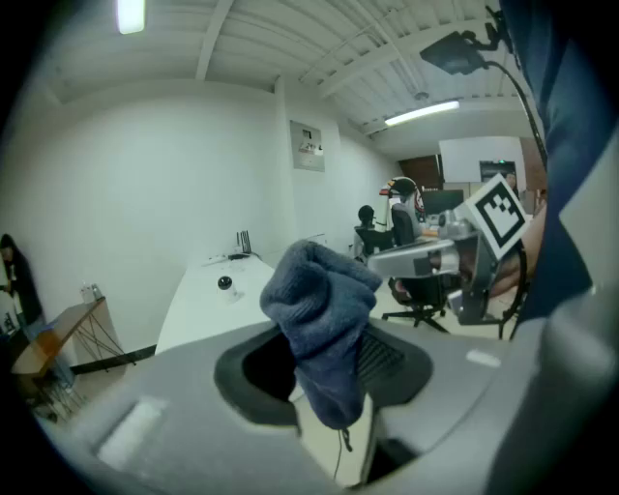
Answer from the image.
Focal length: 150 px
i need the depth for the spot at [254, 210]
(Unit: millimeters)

approx. 1423 millimeters

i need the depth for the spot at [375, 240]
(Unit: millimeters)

approx. 1747 millimeters

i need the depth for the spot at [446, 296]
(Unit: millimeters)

approx. 669 millimeters

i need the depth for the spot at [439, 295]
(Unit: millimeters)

approx. 677 millimeters

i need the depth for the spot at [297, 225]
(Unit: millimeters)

approx. 1510 millimeters

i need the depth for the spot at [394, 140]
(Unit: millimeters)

approx. 2566 millimeters

